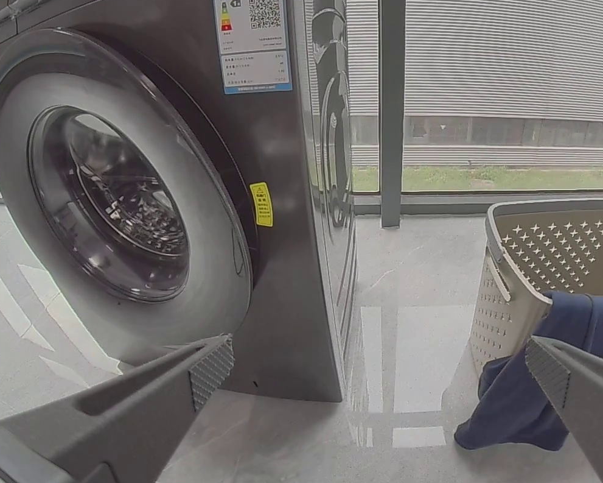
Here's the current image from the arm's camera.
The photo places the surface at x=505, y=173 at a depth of 100.3 cm.
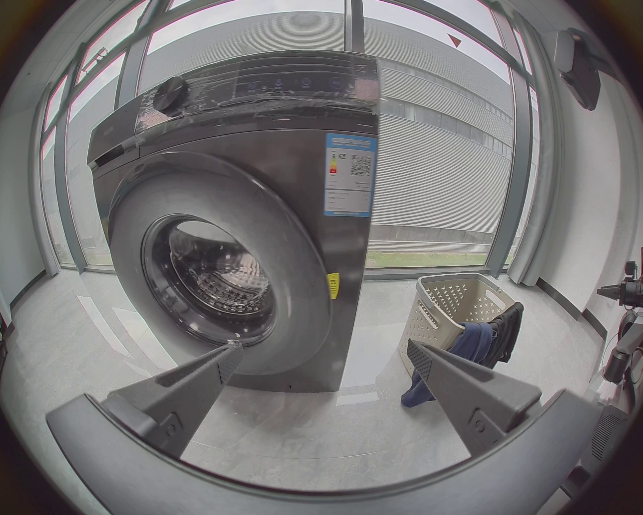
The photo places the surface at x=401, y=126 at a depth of 80.1 cm.
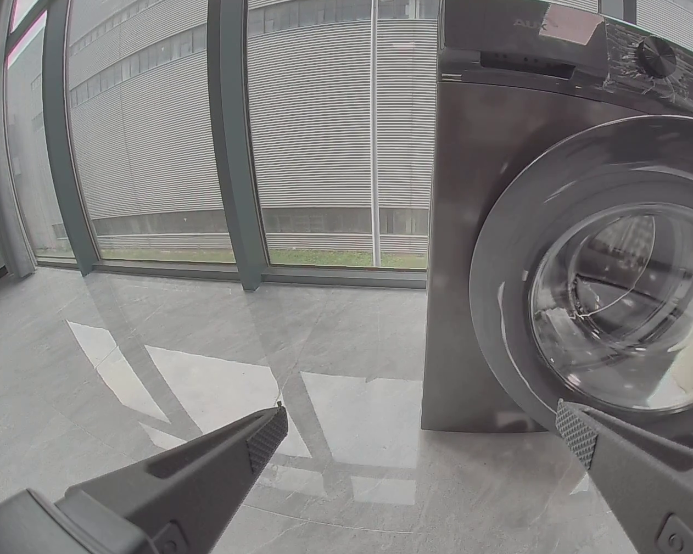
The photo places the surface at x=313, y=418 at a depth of 69.9 cm.
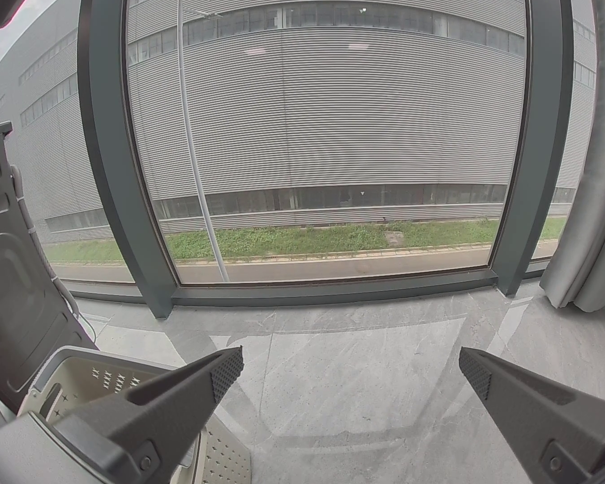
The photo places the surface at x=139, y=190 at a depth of 76.4 cm.
